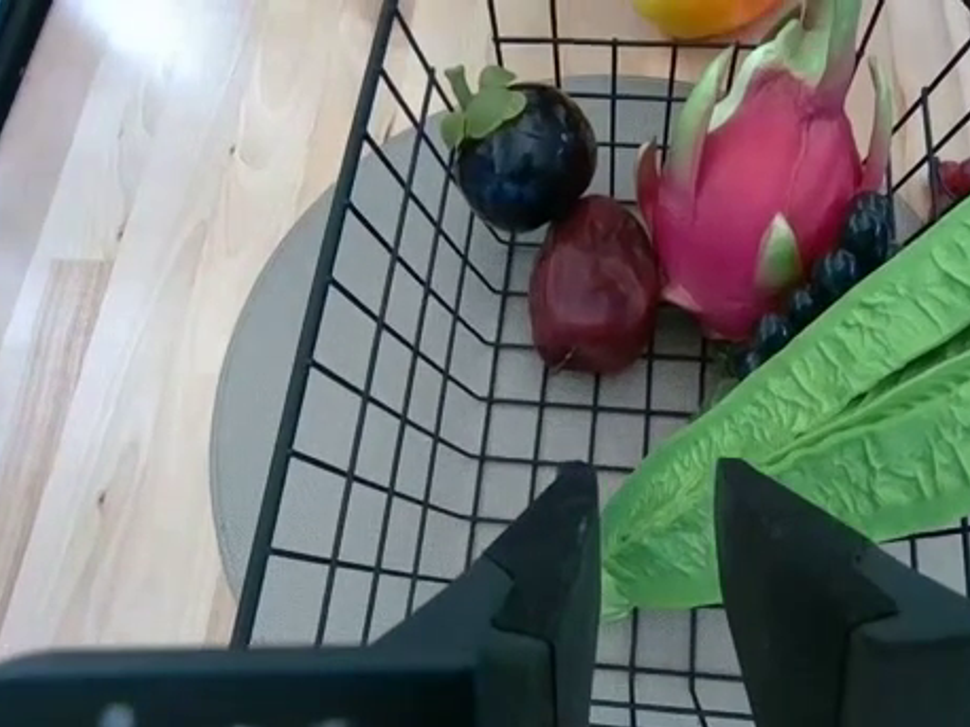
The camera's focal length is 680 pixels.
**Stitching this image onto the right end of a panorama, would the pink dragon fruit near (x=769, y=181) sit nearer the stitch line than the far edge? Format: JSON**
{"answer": "no"}

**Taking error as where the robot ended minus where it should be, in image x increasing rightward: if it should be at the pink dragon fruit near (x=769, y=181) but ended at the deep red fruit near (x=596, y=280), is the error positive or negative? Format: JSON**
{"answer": "negative"}

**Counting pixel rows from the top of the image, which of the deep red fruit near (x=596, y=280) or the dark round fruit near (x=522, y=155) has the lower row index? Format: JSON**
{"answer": "the dark round fruit"}

